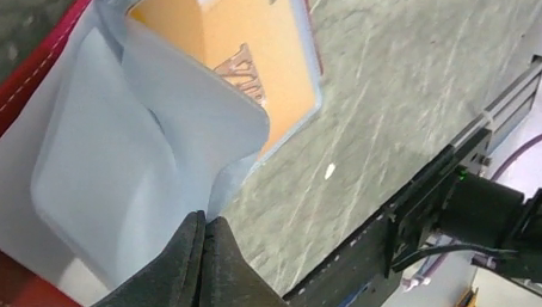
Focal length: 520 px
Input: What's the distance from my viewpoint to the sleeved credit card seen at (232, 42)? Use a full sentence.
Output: The sleeved credit card seen at (232, 42) has a depth from the camera of 16.8cm.
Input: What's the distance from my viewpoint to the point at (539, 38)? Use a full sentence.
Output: The point at (539, 38) has a depth from the camera of 60.5cm.
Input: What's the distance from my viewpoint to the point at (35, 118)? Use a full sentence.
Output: The point at (35, 118) has a depth from the camera of 13.2cm.
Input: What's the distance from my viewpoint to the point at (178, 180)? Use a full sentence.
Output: The point at (178, 180) has a depth from the camera of 15.8cm.
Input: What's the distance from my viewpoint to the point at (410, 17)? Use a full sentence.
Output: The point at (410, 17) has a depth from the camera of 31.2cm.
